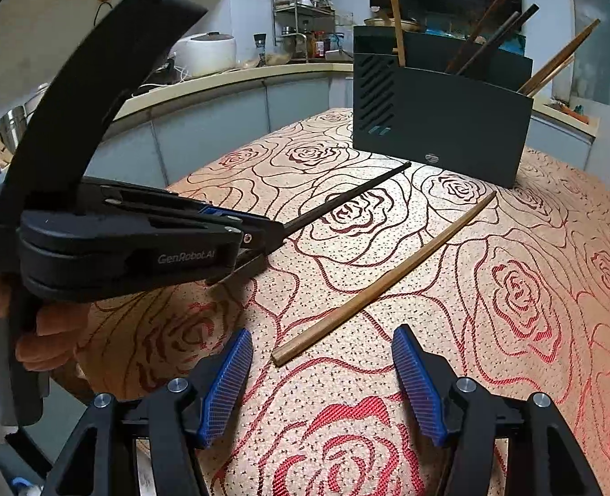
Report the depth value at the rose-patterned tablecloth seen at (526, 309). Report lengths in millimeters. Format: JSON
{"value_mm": 124}

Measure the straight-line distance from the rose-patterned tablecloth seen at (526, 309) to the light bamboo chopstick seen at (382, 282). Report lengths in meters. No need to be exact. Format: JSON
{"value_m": 0.09}

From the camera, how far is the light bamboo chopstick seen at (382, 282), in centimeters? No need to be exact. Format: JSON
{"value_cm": 15}

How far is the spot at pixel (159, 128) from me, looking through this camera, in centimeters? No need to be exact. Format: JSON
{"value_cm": 57}

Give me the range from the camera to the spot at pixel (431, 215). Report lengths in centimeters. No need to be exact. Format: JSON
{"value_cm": 21}

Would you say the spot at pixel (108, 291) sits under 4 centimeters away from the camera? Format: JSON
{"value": false}

